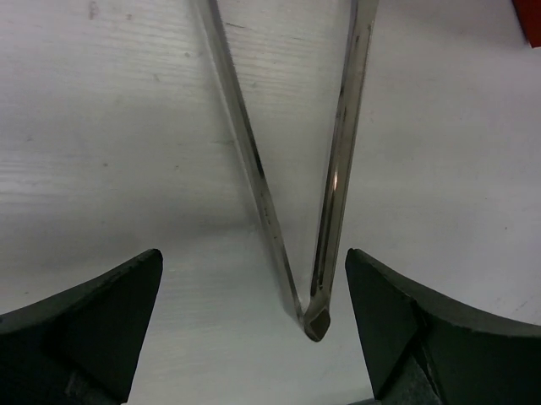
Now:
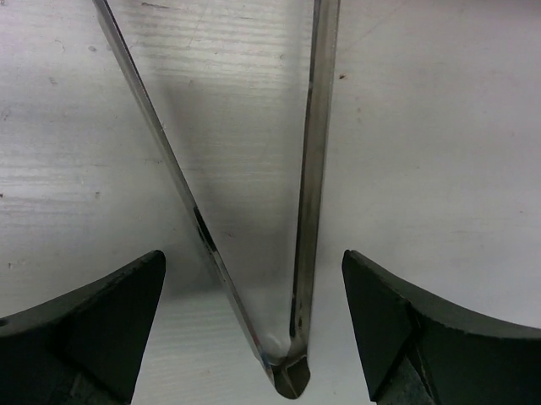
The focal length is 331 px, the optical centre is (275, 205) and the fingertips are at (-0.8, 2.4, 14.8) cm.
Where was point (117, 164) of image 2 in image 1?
[194, 144]
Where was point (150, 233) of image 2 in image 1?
[212, 200]
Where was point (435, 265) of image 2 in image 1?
[423, 239]
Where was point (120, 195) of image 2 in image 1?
[193, 168]
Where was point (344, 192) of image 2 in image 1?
[358, 176]
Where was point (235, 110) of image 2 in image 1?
[284, 107]
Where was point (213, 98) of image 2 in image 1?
[269, 97]
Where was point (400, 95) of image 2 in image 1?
[403, 101]
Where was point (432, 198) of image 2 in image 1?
[422, 184]
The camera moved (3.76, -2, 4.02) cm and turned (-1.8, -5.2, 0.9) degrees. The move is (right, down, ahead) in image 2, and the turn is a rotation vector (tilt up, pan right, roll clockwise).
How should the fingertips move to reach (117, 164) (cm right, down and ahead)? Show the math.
Same point in image 1: (194, 144)
Lens distortion: small
Without the rotation = (194, 144) rotated by (1.8, 5.2, -0.9) degrees = (224, 135)
Shift in x = 224 - 117 = 107 px
Pixels from centre = 224 - 275 = -51 px
Depth = (focal length · move right - pixels from centre · move ahead) / shift = (331 · 3.76 - (-51) · 4.02) / 107 = (1244.56 - (-205.02)) / 107 = 1449.58 / 107 = 13.5 cm
Right of the camera = (x - centre x) · depth / focal length = (117 - 275) · 13.5 / 331 = -6.4 cm
Down from the camera = (y - centre y) · depth / focal length = (164 - 205) · 13.5 / 331 = -1.7 cm
From the fingertips = (right, down, depth) - fingertips = (-6.4, -1.7, 13.5) - (-0.8, 2.4, 14.8) = (-5.6, -4.1, -1.3) cm
Between the fingers? no
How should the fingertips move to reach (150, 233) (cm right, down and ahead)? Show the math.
Same point in image 1: (212, 200)
Lens distortion: small
Without the rotation = (212, 200) rotated by (1.8, 5.2, -0.9) degrees = (242, 190)
Shift in x = 242 - 150 = 92 px
Pixels from centre = 242 - 275 = -33 px
Depth = (focal length · move right - pixels from centre · move ahead) / shift = (331 · 3.76 - (-33) · 4.02) / 92 = (1244.56 - (-132.66)) / 92 = 1377.22 / 92 = 15.0 cm
Right of the camera = (x - centre x) · depth / focal length = (150 - 275) · 15.0 / 331 = -5.7 cm
Down from the camera = (y - centre y) · depth / focal length = (233 - 205) · 15.0 / 331 = 1.3 cm
From the fingertips = (right, down, depth) - fingertips = (-5.7, 1.3, 15.0) - (-0.8, 2.4, 14.8) = (-4.9, -1.1, 0.2) cm
Between the fingers? maybe
